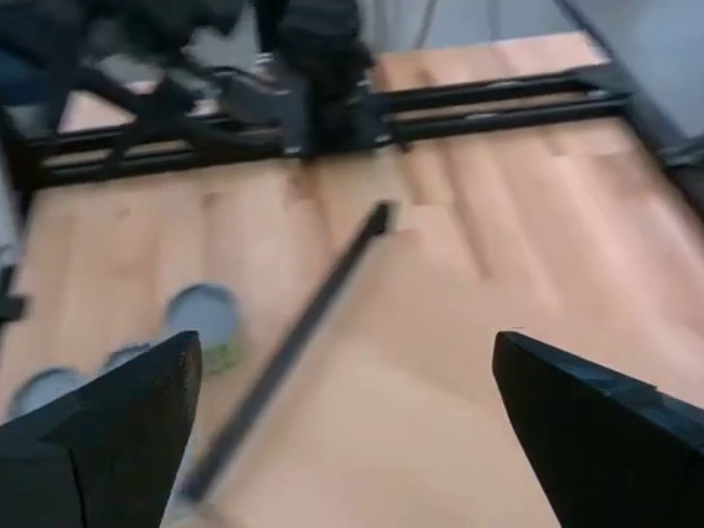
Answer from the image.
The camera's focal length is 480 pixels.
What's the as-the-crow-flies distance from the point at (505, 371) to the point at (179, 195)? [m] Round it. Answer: That's roughly 0.50 m.
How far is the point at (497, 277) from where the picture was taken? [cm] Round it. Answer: The depth is 49 cm.
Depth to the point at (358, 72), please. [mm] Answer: 504 mm or so.
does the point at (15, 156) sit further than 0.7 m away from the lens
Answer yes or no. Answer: no
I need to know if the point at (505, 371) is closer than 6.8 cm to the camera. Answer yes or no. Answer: no
